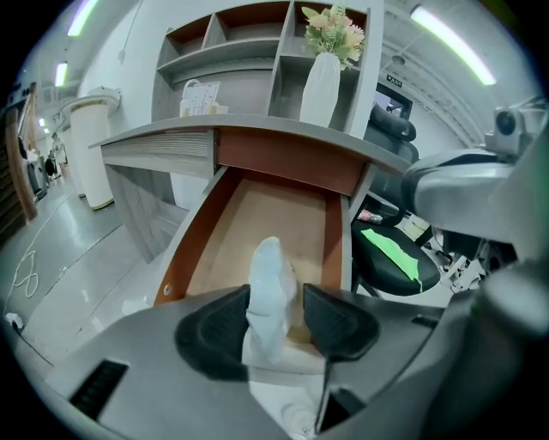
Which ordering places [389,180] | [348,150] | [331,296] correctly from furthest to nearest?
1. [389,180]
2. [348,150]
3. [331,296]

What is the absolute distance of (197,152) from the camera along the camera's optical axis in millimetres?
169

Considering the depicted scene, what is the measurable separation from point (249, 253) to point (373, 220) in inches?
30.35

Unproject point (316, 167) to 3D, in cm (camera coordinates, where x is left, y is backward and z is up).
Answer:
(-5.3, -15.0, 6.6)

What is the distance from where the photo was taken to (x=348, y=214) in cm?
15.3

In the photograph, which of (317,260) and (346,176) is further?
(317,260)

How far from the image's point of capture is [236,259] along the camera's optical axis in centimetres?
17.6

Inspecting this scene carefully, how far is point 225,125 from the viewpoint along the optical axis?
10.4 centimetres

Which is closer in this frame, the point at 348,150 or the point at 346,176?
the point at 348,150

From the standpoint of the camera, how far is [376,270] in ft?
1.089

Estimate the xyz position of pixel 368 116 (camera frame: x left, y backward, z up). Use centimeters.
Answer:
(-35.4, -34.3, 39.2)

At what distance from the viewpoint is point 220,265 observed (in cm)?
17.0

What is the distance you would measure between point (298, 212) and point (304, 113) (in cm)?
21.8

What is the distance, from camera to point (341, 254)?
0.422 ft

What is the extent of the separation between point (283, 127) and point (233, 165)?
0.106 meters

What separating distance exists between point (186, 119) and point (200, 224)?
127mm

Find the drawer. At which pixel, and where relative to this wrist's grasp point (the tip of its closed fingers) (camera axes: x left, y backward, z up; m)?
(256, 210), offset (0.038, -0.110, 0.069)

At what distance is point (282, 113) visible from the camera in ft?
1.335
